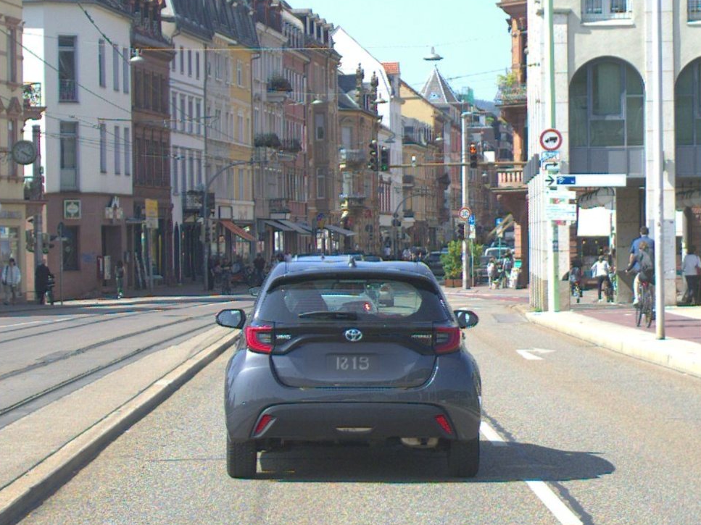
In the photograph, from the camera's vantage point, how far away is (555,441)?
2021 centimetres

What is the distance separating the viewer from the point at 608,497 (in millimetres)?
15712

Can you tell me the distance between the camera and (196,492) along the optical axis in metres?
16.0

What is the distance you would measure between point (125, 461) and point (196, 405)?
6.66 m

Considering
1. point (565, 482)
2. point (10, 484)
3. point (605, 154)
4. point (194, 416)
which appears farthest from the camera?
point (605, 154)

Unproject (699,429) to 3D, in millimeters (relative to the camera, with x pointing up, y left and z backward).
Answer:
(-1473, -3109, -22080)

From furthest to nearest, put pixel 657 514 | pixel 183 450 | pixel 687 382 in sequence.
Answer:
pixel 687 382 > pixel 183 450 > pixel 657 514

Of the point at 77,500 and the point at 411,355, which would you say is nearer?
the point at 77,500

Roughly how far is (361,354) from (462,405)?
0.74 metres

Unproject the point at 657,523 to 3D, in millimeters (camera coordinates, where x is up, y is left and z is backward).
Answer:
(-1490, -1766, -14259)

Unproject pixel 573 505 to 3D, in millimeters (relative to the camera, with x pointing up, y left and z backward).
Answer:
(-1468, -1359, -15090)

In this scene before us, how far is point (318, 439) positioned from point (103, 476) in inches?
66.6

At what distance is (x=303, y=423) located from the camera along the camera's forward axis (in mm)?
16256

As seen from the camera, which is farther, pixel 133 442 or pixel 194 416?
pixel 194 416

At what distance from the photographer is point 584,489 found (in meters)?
16.1

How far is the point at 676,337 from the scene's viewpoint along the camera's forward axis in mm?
40524

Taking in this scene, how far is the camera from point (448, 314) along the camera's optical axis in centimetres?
1642

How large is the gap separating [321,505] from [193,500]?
827 millimetres

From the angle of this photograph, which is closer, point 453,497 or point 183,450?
point 453,497

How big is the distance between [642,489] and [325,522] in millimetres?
2845

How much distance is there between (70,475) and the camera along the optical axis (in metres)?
16.1

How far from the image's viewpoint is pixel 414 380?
16370 millimetres

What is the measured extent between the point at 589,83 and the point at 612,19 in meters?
1.83
